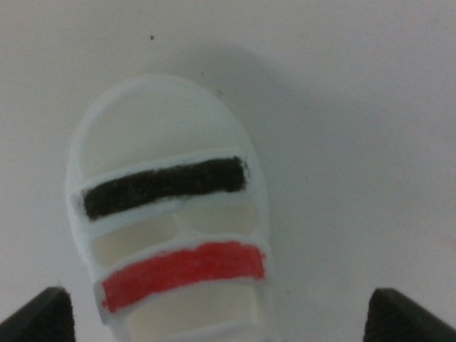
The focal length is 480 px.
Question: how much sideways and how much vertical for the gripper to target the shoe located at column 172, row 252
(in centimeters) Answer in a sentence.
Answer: It needs 1.3 centimeters left and 1.3 centimeters up.

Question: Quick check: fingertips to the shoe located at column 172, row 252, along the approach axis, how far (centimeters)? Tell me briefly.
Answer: 1.0 centimeters along the approach axis.

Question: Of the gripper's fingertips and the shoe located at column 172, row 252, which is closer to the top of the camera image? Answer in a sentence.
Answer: The shoe located at column 172, row 252 is nearer the top of the camera image than the gripper's fingertips.

